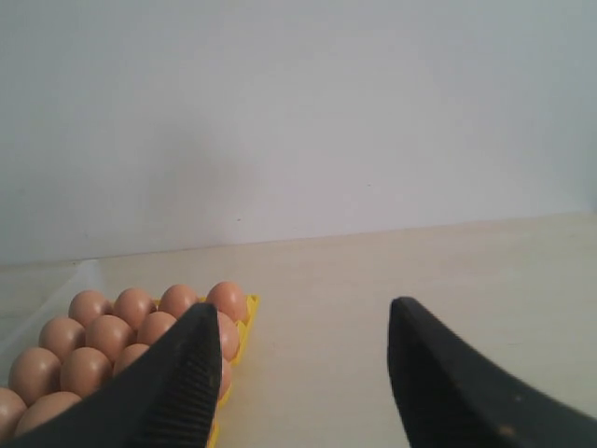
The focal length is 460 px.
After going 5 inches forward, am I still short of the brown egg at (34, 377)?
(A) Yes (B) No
(A) Yes

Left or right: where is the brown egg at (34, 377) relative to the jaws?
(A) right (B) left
(B) left

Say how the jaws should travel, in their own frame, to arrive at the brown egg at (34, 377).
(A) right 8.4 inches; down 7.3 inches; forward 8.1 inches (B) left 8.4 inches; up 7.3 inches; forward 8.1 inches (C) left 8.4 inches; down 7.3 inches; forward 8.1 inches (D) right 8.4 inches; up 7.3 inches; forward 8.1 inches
(C) left 8.4 inches; down 7.3 inches; forward 8.1 inches

